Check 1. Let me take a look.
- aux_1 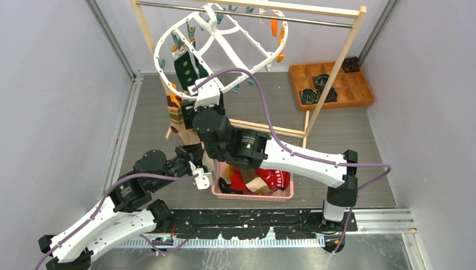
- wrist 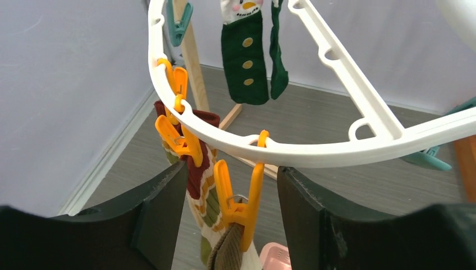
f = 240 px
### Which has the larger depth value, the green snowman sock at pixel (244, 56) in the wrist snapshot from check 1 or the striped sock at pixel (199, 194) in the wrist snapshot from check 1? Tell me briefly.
It would be the green snowman sock.

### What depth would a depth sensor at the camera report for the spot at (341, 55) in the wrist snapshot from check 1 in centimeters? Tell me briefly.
14.6 centimetres from the camera.

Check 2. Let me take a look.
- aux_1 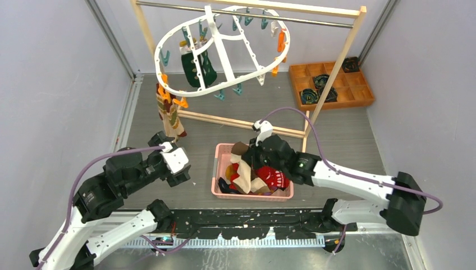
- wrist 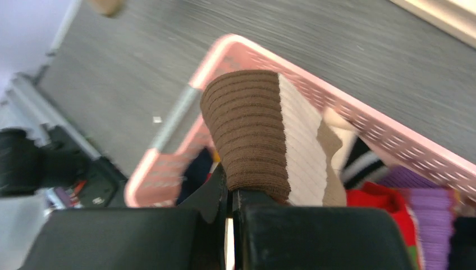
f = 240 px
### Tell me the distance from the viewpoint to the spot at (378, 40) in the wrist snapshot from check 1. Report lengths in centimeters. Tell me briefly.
That's 56.6 centimetres.

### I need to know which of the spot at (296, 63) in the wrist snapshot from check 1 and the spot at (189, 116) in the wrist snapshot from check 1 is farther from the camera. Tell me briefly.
It would be the spot at (296, 63) in the wrist snapshot from check 1.

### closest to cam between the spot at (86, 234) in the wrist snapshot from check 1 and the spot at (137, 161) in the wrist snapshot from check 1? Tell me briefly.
Going with the spot at (86, 234) in the wrist snapshot from check 1.

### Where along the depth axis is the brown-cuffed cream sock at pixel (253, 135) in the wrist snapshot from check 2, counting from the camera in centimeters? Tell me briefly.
Roughly 10.4 centimetres.

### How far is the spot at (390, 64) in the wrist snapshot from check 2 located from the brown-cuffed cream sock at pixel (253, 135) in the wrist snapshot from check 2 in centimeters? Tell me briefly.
~22.6 centimetres

